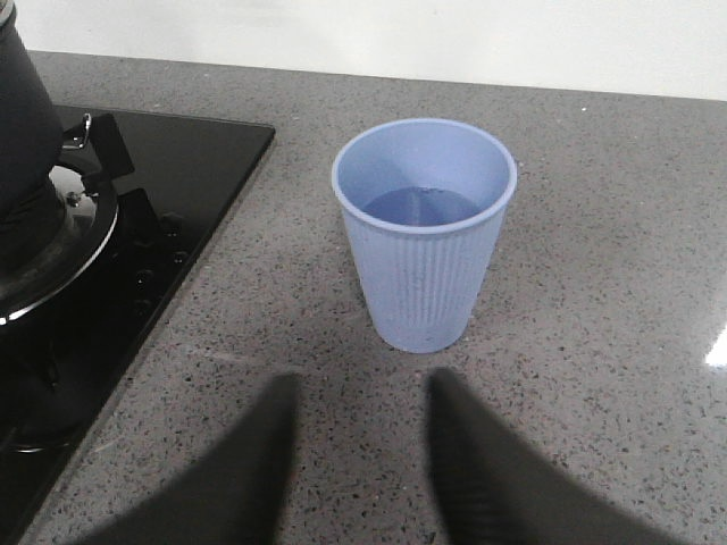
Query: What depth would a depth sensor at the camera report for the light blue ribbed plastic cup at pixel (424, 233)? Reply in plain English.
Result: The light blue ribbed plastic cup at pixel (424, 233) sits 0.219 meters from the camera.
Query: What depth would a depth sensor at the camera report for the surface at (412, 166)? Reply in plain English.
Result: The surface at (412, 166) sits 0.282 meters from the camera.
Query: What depth would a depth sensor at the camera report for the surface at (290, 226)? Reply in plain English.
Result: The surface at (290, 226) sits 0.390 meters from the camera.
Query: What depth would a depth sensor at the camera report for the surface at (125, 388)? Reply in plain English.
Result: The surface at (125, 388) sits 0.306 meters from the camera.
Query: What depth would a depth sensor at the camera report for the surface at (31, 426)? Reply in plain English.
Result: The surface at (31, 426) sits 0.286 meters from the camera.
Query: What depth would a depth sensor at the camera report for the surface at (264, 122)? Reply in plain English.
Result: The surface at (264, 122) sits 0.480 meters from the camera.
Query: Let me know the depth of the surface at (382, 194). Reply in plain English.
Result: Seen from the camera, the surface at (382, 194) lies at a depth of 0.284 meters.
